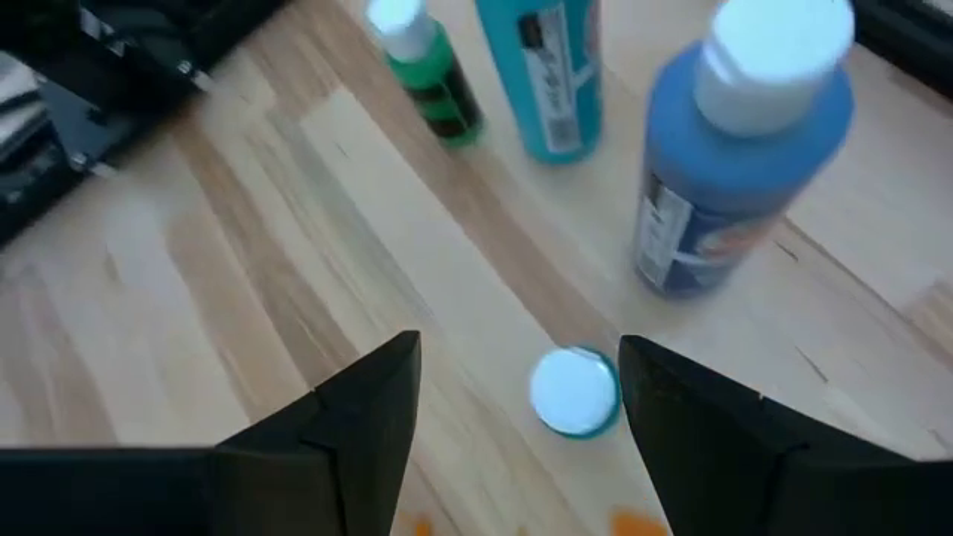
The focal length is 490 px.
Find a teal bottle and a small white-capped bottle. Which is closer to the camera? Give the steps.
Teal bottle: at (539, 75), depth ≈ 20.9 cm
Small white-capped bottle: at (575, 393), depth ≈ 15.8 cm
Compare the depths: 15.8 < 20.9
Closer: small white-capped bottle
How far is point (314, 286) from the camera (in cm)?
31.1
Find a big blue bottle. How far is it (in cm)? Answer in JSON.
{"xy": [739, 164], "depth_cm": 12.4}
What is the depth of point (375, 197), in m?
0.316
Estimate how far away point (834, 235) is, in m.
0.238
